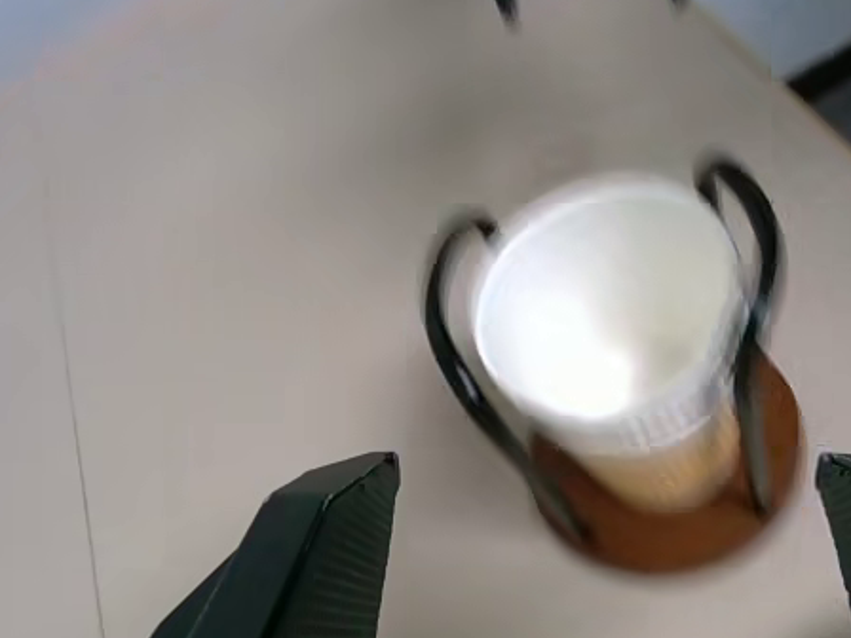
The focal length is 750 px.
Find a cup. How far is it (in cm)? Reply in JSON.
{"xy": [618, 312], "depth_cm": 23.9}
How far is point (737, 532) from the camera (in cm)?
26.1
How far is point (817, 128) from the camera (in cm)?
32.0
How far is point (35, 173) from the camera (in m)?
0.483
